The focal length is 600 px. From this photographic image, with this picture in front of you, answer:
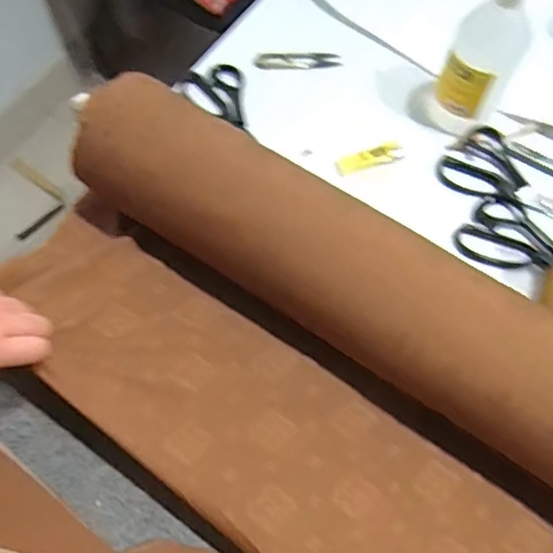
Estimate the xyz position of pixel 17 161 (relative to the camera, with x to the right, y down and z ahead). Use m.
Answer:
(-0.651, -0.287, 1.513)

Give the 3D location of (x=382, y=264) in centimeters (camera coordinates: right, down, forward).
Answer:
(8.9, -1.0, 50.1)

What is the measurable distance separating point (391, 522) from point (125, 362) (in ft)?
0.90

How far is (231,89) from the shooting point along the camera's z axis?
717 millimetres

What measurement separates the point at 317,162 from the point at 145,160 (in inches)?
8.59

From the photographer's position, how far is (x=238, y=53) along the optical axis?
724 millimetres

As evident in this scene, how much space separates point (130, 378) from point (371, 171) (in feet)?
1.14

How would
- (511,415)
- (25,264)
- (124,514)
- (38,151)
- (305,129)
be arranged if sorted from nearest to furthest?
(511,415), (124,514), (25,264), (305,129), (38,151)

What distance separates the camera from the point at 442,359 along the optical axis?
48.2 cm

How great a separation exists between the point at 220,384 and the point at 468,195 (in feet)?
1.12

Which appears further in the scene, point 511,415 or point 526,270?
point 526,270

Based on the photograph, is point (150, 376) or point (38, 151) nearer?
point (150, 376)

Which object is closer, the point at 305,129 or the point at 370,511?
the point at 370,511

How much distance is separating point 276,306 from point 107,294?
169 millimetres

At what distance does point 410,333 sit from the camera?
489 millimetres

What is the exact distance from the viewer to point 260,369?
54.8 centimetres

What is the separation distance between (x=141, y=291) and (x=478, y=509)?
36.8cm

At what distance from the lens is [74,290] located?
57.1 centimetres

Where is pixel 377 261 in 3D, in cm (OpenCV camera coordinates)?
(8.5, -1.3, 50.2)

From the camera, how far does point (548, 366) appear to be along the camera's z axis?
1.518ft

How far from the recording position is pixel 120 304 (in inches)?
22.47

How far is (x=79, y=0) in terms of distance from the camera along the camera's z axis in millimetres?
1358

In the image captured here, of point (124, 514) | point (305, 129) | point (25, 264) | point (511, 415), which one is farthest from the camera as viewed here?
point (305, 129)
